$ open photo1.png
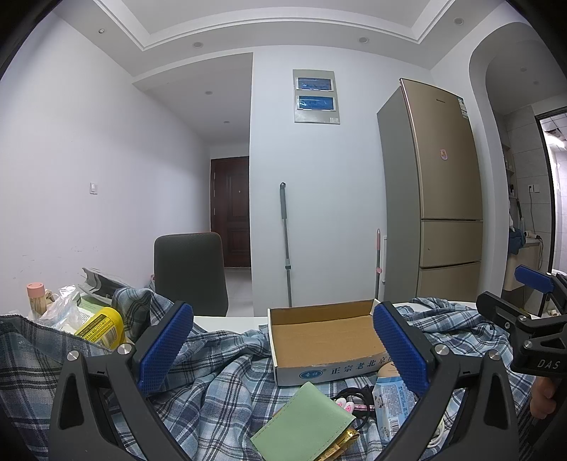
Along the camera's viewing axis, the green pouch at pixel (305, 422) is 149 millimetres out.
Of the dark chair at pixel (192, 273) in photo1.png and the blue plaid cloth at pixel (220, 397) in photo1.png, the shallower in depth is the blue plaid cloth.
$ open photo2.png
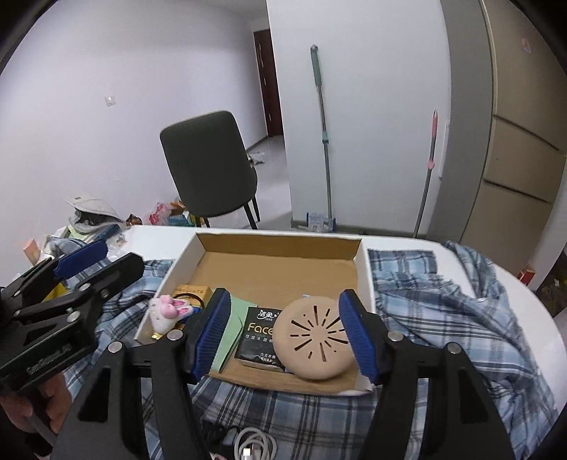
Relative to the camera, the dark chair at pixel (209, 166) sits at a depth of 921 millimetres.
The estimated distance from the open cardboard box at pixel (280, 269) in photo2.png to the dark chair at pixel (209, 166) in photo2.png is 800 millimetres.
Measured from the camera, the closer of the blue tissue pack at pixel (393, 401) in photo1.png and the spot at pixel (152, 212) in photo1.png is the blue tissue pack at pixel (393, 401) in photo1.png.
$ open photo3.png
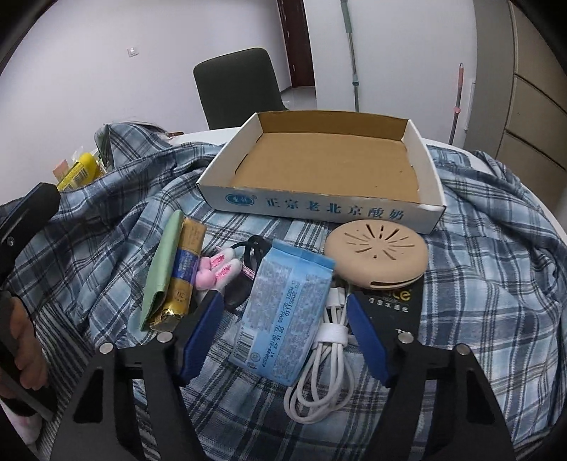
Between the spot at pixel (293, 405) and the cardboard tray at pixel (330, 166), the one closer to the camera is the spot at pixel (293, 405).
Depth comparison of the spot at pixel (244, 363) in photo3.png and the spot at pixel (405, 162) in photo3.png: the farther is the spot at pixel (405, 162) in photo3.png.
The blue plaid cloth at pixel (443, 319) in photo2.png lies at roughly 177 millimetres from the camera.
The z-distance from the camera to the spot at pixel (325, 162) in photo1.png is 1395 millimetres.
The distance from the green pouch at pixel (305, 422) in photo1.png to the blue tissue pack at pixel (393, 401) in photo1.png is 96 millimetres.
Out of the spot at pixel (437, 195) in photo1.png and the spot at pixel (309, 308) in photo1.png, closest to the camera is the spot at pixel (309, 308) in photo1.png.
